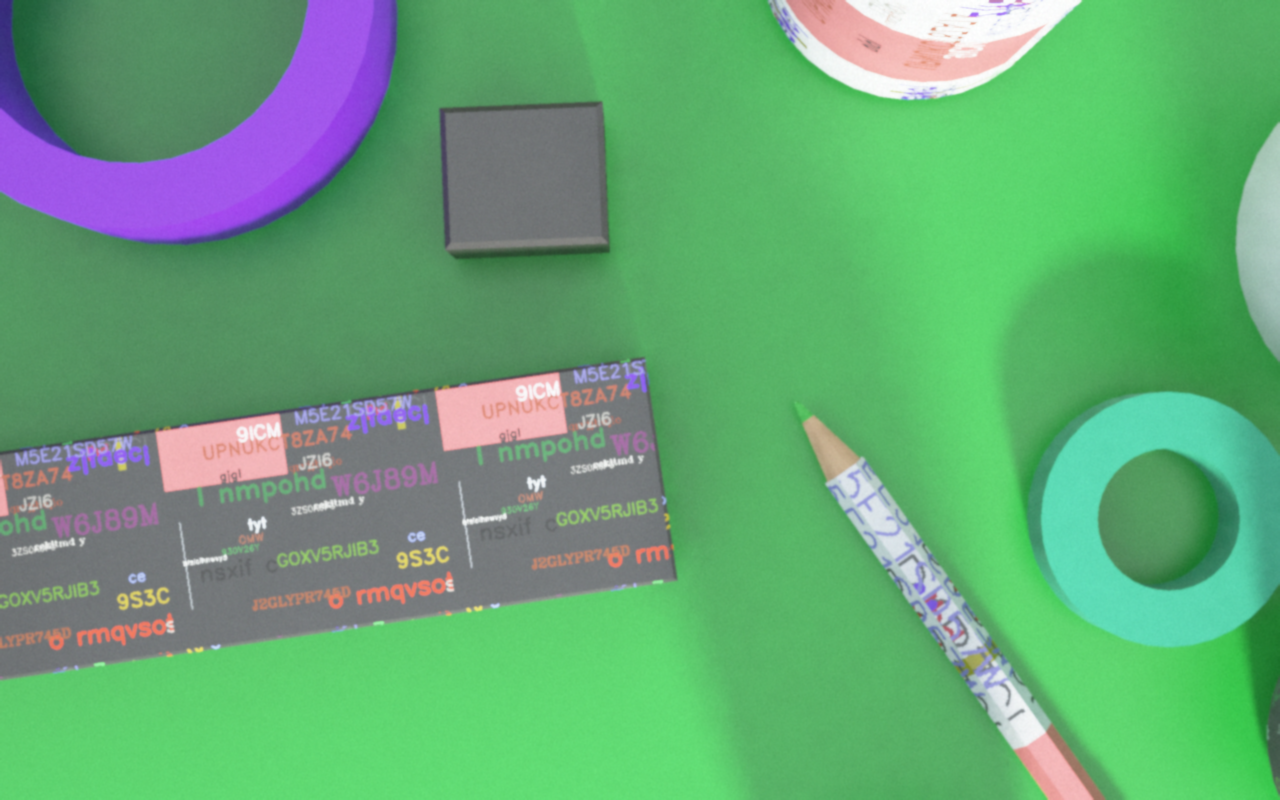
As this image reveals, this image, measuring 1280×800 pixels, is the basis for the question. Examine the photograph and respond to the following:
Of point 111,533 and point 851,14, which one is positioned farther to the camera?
point 111,533

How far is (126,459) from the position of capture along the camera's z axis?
1.644ft

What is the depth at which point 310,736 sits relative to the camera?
0.539 meters

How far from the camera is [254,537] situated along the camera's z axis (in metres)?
0.501

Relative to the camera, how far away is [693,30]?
54.0 centimetres

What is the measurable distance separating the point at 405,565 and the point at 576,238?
80 millimetres

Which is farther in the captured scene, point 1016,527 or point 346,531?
point 1016,527

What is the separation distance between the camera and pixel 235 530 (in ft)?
1.643

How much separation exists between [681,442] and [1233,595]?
0.425 feet

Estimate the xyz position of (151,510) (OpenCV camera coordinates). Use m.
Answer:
(-0.105, 0.024, 0.501)

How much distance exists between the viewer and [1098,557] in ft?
1.708

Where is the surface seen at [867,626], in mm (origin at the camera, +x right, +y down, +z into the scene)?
(53, 53, 540)

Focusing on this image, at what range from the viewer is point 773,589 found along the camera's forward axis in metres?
0.540

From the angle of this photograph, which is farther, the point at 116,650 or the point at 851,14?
the point at 116,650

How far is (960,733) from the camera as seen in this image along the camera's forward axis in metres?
0.539

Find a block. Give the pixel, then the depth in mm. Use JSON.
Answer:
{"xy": [524, 180], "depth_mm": 506}

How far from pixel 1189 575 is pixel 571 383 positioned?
152mm

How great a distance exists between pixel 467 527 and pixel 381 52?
10.8 cm
